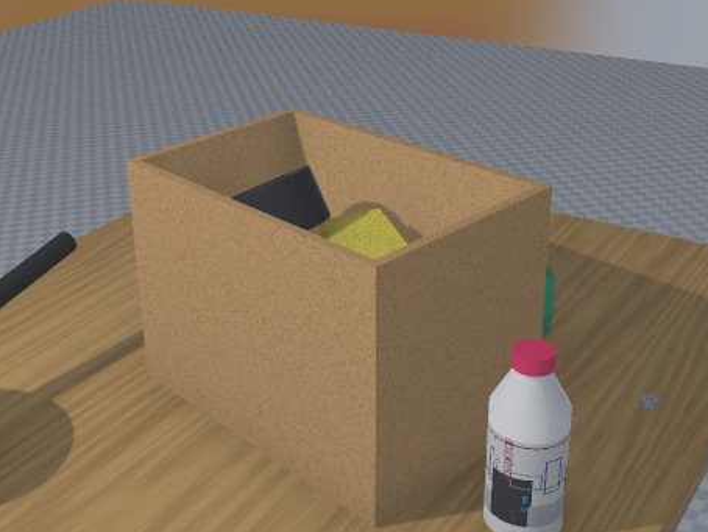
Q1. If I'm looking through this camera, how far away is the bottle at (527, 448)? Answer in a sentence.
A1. The depth is 30.0 in.

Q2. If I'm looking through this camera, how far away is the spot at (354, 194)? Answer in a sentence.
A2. The depth is 39.2 in.

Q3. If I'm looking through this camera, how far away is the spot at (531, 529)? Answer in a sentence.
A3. The depth is 31.3 in.

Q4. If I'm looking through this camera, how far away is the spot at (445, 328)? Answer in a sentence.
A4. The depth is 31.3 in.

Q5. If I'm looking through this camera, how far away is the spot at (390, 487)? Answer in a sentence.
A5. The depth is 31.9 in.

